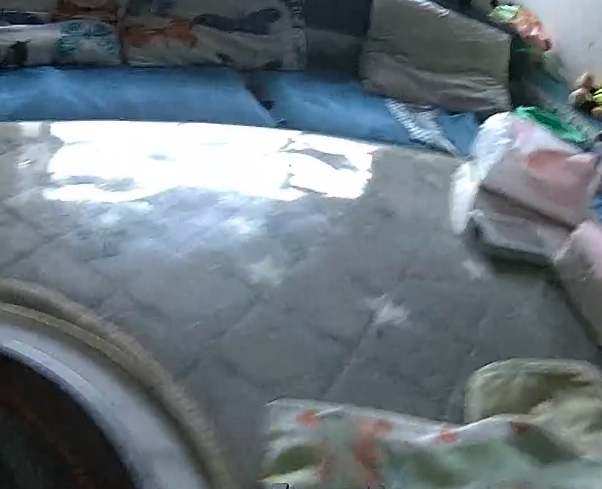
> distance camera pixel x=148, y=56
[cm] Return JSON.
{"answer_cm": 145.1}
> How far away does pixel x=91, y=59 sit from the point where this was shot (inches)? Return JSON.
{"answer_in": 54.3}
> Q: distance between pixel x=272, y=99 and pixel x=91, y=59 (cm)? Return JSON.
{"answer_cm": 52.6}
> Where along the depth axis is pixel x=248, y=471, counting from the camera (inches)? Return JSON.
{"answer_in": 7.6}
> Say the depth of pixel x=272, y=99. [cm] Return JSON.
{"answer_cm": 144.8}
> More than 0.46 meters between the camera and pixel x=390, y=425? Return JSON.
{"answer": false}
